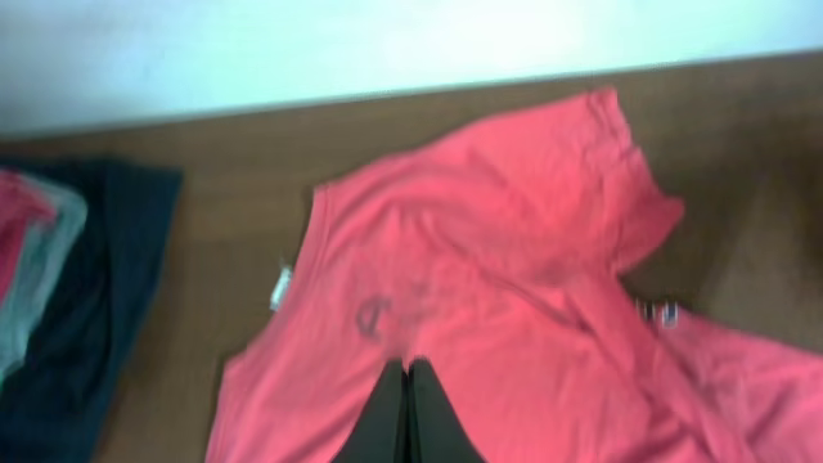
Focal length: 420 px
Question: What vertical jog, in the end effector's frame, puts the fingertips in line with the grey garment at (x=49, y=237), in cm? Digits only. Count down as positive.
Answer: 7.6

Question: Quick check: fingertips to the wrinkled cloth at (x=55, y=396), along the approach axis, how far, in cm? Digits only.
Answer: 15.4

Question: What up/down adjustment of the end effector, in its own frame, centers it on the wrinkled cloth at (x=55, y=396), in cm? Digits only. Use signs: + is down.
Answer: 17.6

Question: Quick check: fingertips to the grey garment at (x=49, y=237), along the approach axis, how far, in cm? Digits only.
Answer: 22.1

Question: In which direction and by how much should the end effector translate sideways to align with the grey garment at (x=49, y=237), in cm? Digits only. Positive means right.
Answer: -28.9

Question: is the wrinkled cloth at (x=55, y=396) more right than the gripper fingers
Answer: no

